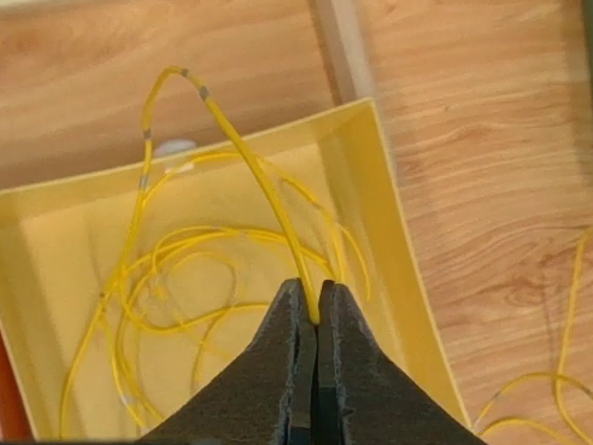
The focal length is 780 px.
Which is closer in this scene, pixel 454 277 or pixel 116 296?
pixel 116 296

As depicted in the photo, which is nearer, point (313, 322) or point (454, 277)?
point (313, 322)

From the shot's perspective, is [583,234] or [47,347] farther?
[583,234]

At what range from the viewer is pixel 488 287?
0.427 meters

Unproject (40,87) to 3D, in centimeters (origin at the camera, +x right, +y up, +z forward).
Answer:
(-12.8, 6.8, 39.3)

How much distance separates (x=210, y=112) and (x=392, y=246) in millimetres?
118

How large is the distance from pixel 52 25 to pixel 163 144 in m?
0.094

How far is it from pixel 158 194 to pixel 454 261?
162 mm

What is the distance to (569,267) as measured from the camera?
0.439m

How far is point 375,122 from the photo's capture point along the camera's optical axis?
362 millimetres

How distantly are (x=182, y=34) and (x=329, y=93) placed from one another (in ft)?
0.275

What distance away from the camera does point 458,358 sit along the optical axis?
418 mm

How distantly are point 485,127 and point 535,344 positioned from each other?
124mm

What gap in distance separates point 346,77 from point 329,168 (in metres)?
0.048

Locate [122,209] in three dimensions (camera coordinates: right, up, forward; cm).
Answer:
(-8.6, 0.7, 39.2)

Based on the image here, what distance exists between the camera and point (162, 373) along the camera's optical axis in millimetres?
385

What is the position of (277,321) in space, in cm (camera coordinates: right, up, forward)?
(-0.3, -1.5, 11.9)

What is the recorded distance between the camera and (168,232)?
15.55 inches

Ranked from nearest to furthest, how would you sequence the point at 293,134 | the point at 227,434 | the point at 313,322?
the point at 227,434 → the point at 313,322 → the point at 293,134

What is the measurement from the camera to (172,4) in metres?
0.412

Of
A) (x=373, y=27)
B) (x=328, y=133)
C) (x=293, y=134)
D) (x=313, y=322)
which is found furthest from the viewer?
(x=373, y=27)

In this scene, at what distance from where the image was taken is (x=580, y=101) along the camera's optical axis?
1.494 feet

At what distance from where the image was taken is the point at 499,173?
438 millimetres
